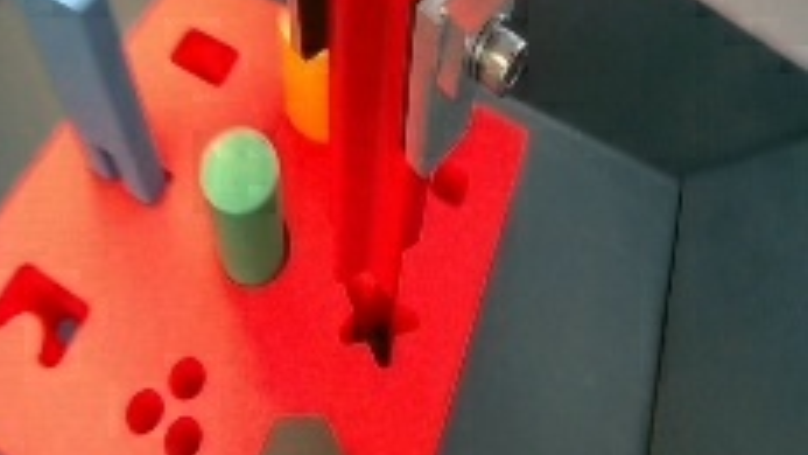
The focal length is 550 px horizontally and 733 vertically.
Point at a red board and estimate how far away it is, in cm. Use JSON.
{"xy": [148, 288], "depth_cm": 26.1}
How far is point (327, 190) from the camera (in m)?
0.29
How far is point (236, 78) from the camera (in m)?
0.32
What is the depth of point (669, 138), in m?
0.35
